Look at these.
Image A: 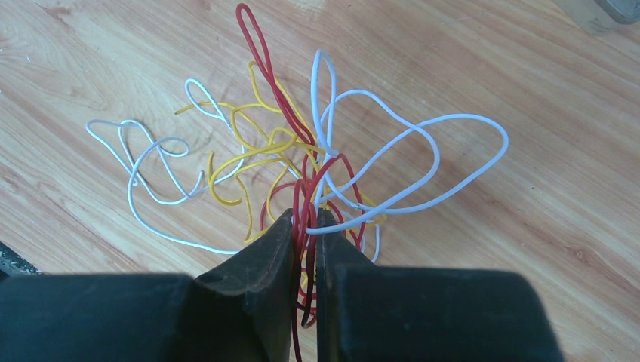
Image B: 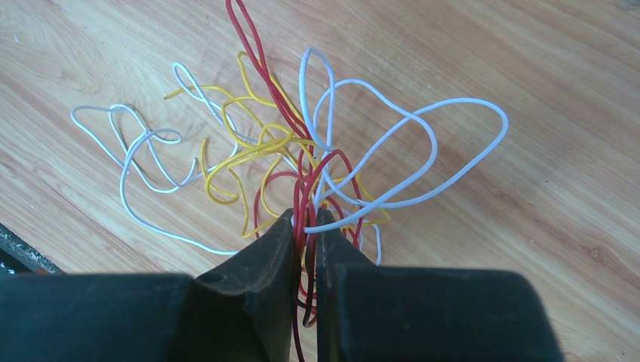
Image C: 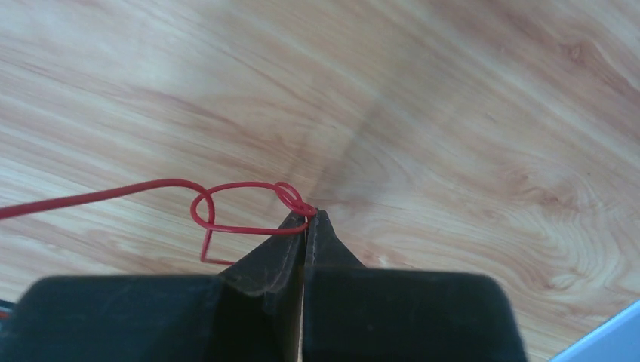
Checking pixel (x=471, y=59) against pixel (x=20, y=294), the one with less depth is pixel (x=471, y=59).
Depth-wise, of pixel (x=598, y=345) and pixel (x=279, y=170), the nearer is pixel (x=279, y=170).
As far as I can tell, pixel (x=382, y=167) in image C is 6 inches from the camera.
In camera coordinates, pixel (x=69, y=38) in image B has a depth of 8 inches.
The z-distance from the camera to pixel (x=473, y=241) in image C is 7 inches.
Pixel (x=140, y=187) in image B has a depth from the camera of 9 inches.
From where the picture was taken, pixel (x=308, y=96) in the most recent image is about 5 inches away.
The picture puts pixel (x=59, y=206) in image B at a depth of 10 inches.
